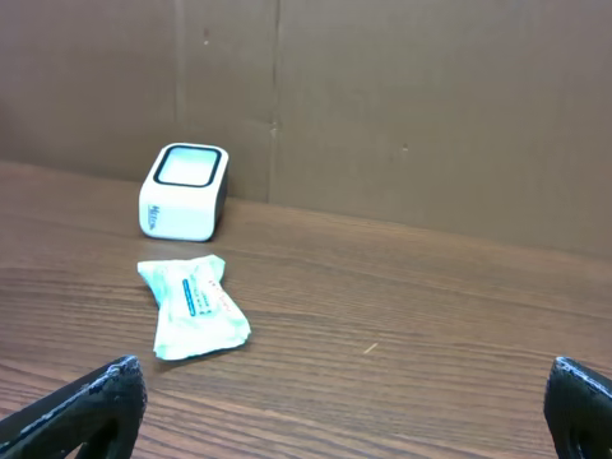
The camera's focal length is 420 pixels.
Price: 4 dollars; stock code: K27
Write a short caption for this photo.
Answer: A small packet and a white cube-shaped device sit on a wooden surface in front of a brown panel.
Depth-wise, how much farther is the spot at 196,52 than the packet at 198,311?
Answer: About 23.2 centimeters.
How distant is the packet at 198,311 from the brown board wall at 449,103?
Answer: They're about 41.7 centimeters apart.
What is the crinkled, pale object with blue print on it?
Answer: It looks like a small sealed packet or wrapper.
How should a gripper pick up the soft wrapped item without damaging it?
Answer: Pinch it gently, without squeezing hard
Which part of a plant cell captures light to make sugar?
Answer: The chloroplast
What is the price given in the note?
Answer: The price given is 4 dollars.
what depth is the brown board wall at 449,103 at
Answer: About 54.5 centimeters from the camera.
